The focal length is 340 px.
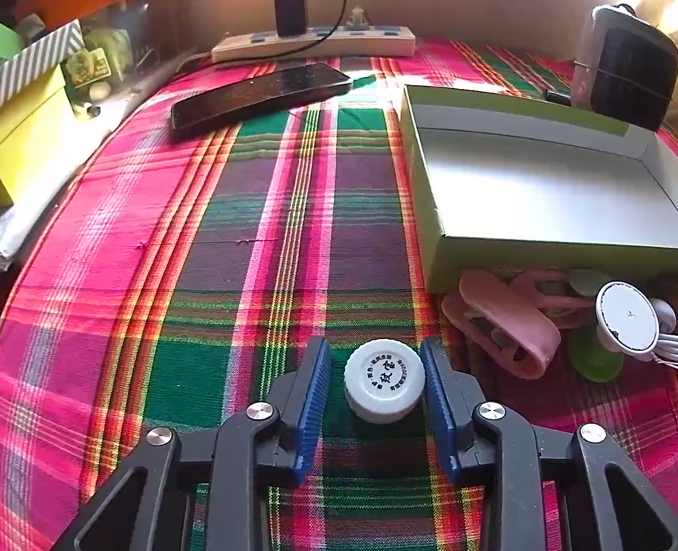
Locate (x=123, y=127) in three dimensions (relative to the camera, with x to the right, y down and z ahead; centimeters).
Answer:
(-22.5, -14.5, 27.3)

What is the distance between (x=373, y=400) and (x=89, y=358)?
0.135 meters

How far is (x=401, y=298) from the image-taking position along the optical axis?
0.472 feet

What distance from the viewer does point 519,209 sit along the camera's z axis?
0.561 feet

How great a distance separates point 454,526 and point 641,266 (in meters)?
0.145

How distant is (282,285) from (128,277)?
3.46 inches

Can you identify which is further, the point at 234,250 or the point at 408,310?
the point at 234,250

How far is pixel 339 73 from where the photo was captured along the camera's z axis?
275 millimetres

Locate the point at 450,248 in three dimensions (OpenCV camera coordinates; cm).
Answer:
(4.1, -1.0, 11.9)

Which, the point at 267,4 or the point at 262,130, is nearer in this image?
the point at 262,130

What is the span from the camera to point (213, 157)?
0.217m

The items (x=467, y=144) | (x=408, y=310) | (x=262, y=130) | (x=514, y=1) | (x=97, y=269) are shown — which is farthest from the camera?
(x=514, y=1)

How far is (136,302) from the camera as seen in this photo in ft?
0.486

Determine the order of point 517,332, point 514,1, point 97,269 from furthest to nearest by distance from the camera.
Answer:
point 514,1
point 97,269
point 517,332

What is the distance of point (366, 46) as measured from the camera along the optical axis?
1.109ft

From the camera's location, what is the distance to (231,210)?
183 millimetres

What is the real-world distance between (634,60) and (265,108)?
1.131 feet

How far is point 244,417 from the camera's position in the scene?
78 millimetres

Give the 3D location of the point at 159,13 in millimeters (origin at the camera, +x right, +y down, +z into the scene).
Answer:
(-293, -394, 354)

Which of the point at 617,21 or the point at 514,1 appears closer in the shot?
the point at 617,21

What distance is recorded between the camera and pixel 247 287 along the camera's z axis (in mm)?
152

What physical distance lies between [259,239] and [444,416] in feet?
0.408

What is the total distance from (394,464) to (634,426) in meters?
0.108
